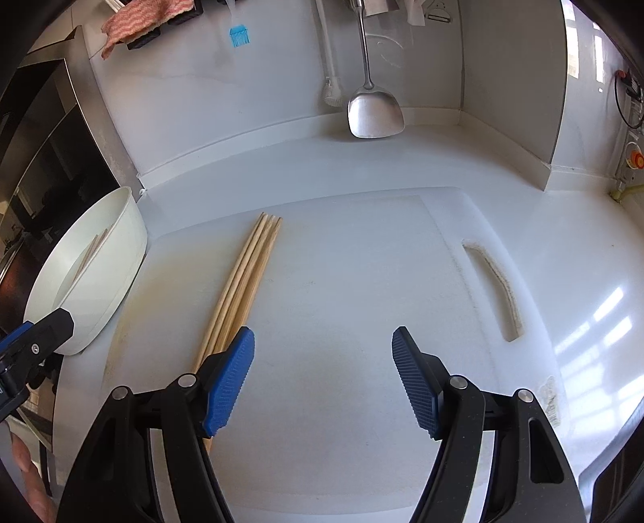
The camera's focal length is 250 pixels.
What depth does the camera see point (360, 117) at? No need to be exact. Answer in a sentence.
The depth is 35 centimeters.
What's the z-distance of point (510, 280) from the camera? No need to be exact. Tell me briefly.
Somewhere near 16 centimeters.
Tell me which of point (264, 361) and point (231, 243) is more distant from the lens. Answer in a sentence.
Point (231, 243) is the more distant one.
distance camera point (269, 386)
No need to be exact. Tell me briefly.
14 centimeters or so.
